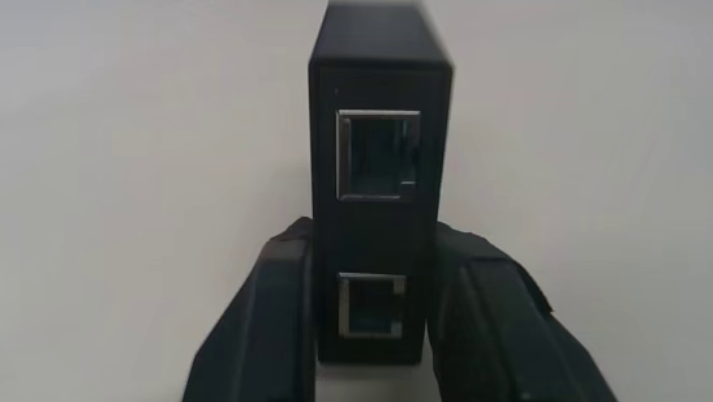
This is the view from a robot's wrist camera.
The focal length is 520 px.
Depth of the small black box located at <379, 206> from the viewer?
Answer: 80 millimetres.
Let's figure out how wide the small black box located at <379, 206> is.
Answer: 20 millimetres.
